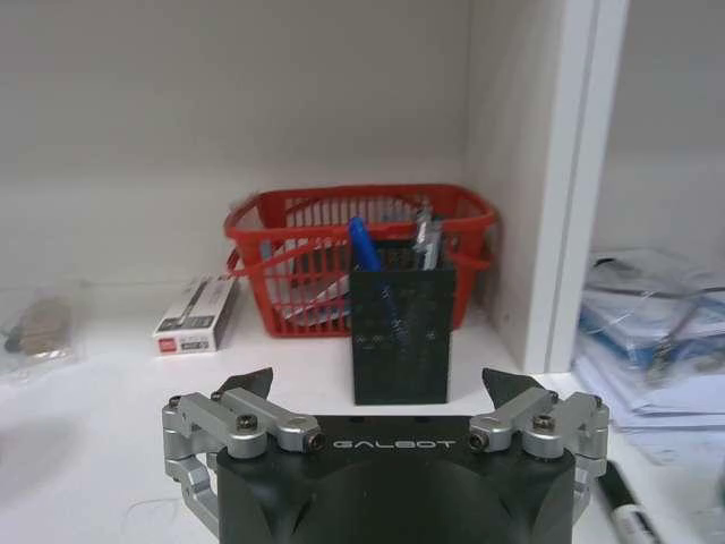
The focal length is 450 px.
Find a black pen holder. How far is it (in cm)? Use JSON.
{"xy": [400, 334], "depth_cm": 31.2}
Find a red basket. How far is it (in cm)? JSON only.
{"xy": [283, 231], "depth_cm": 36.9}
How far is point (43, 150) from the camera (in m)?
0.520
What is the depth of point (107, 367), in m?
0.399
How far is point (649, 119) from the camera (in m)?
0.515
